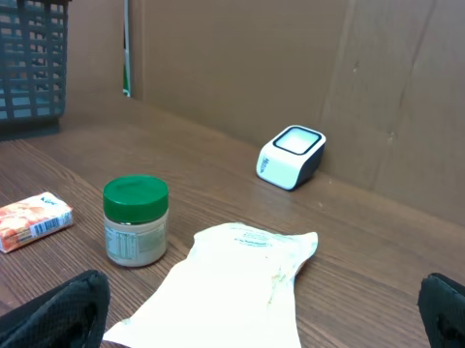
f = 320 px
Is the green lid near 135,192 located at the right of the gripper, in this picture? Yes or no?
no
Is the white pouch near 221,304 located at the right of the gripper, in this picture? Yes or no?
no
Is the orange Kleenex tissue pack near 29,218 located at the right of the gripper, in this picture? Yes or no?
no
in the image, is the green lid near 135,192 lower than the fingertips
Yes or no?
no
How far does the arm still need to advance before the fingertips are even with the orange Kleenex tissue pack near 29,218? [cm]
22.6cm
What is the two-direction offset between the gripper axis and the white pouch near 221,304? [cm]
left: 4.7cm, down: 16.0cm
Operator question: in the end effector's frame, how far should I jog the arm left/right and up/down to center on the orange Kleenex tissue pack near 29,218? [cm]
left: 27.7cm, down: 12.4cm
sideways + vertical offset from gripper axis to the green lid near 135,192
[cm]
left: 14.4cm, down: 8.4cm
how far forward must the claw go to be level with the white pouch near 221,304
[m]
0.140m
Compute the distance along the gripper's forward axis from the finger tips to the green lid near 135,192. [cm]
21.7cm
